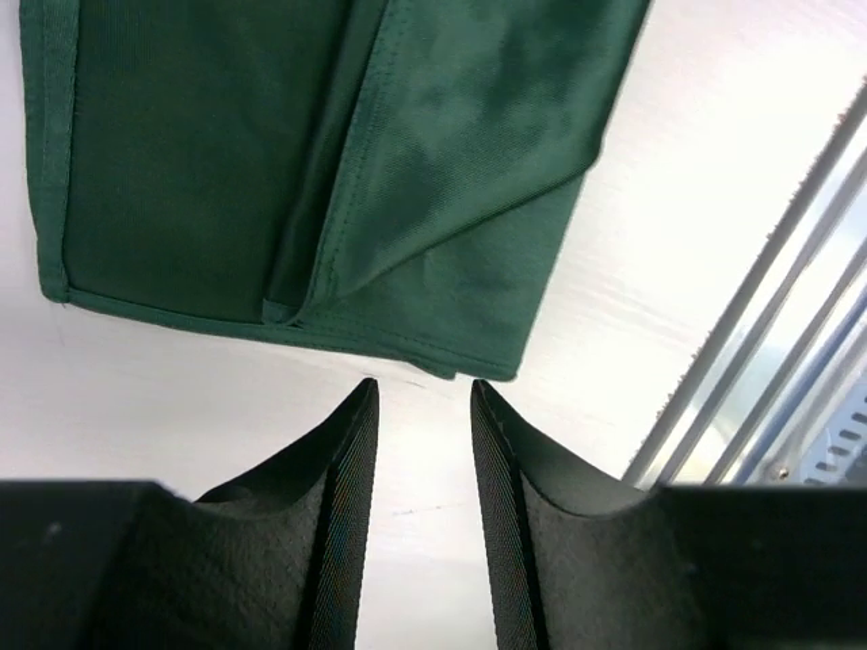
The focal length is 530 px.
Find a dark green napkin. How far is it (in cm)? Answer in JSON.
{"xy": [329, 175], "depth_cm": 16.6}
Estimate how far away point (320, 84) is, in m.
0.162
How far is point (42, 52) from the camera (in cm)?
14.6
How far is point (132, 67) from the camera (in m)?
0.151
